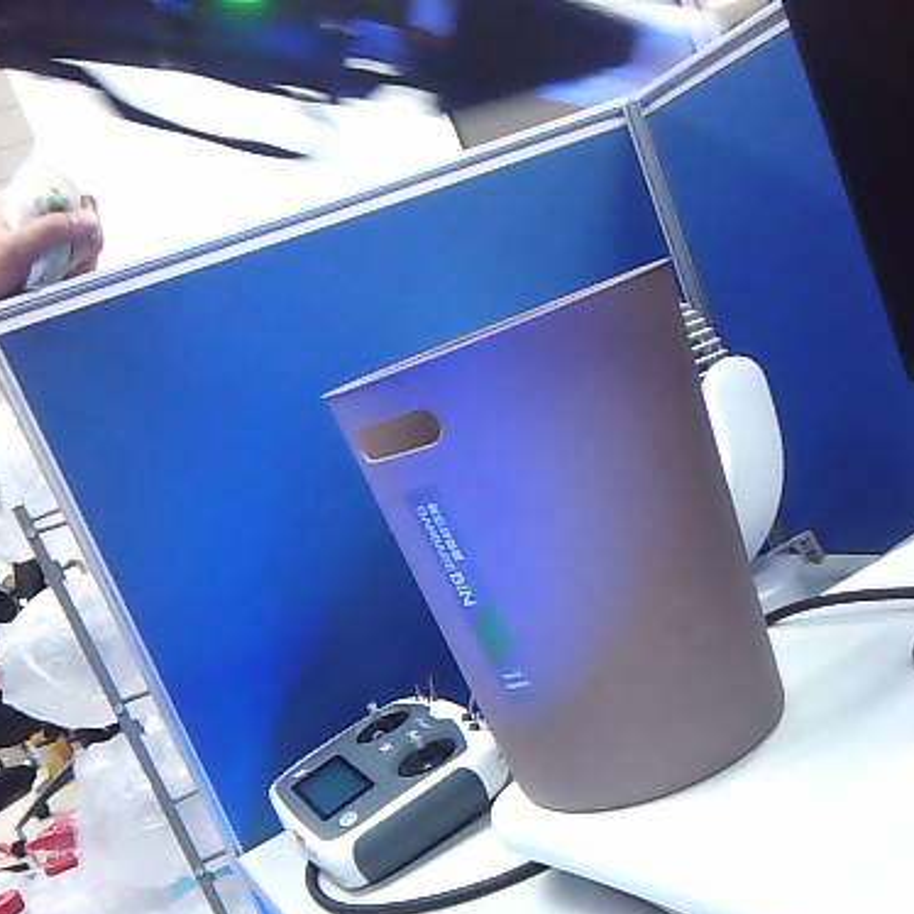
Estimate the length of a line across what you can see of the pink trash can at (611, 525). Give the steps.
Real span ~ 25.8 cm
Opposite edges: (510, 319), (730, 766)
Span in the image = sqrt((730 - 510)**2 + (766 - 319)**2) = 498 px
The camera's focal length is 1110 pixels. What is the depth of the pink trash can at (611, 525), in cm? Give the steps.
Depth = focal length * real span / span in the image = 1110 * 25.8 / 498 = 57.5 cm
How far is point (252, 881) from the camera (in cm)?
82.9
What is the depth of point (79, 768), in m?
1.805
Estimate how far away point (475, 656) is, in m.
0.588
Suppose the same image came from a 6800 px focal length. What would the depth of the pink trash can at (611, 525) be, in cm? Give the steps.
Depth = focal length * real span / span in the image = 6800 * 25.8 / 498 = 352.3 cm
